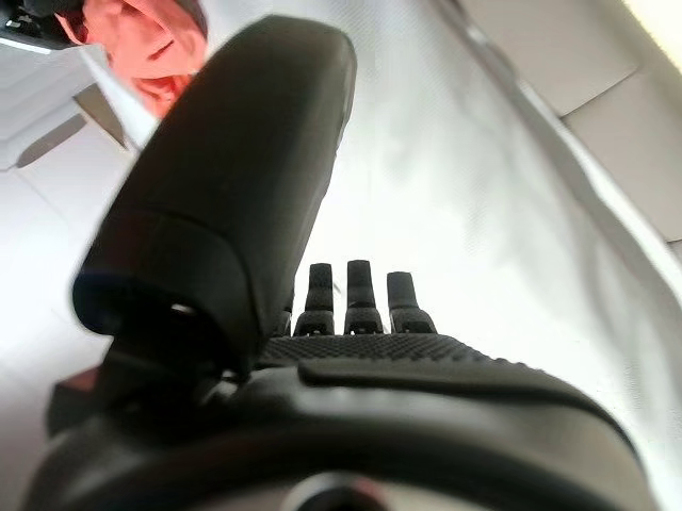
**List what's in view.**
A black robot hand, a white fabric-like surface, a crumpled orange-red cloth and pale floor or wall panels.

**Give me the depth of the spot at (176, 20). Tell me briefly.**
Estimated at 398mm.

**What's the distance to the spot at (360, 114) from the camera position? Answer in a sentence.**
It's roughly 413mm from the lens.

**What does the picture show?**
A black robotic hand, seen from its wrist, reaches over a bright white surface that looks like fabric, with crumpled orange-red cloth at the top left.

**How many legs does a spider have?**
Eight

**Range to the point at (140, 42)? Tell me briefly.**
Approximately 424mm.

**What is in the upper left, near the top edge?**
Crumpled orange-red cloth

